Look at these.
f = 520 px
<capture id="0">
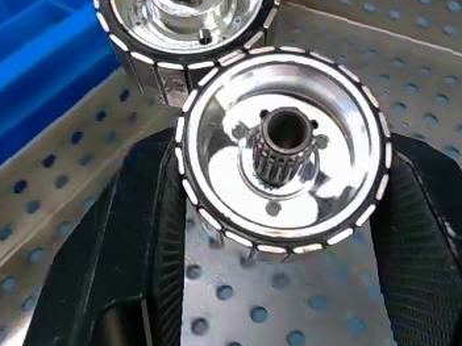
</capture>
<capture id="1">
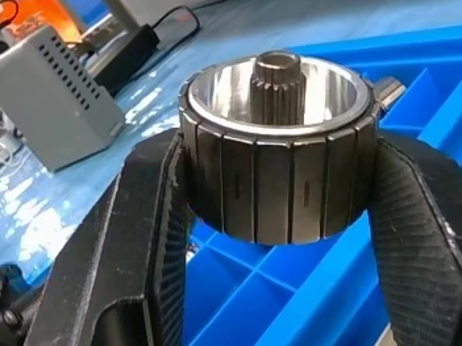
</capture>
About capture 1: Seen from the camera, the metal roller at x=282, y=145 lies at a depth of 0.08 metres.
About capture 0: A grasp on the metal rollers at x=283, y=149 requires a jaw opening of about 0.03 metres.
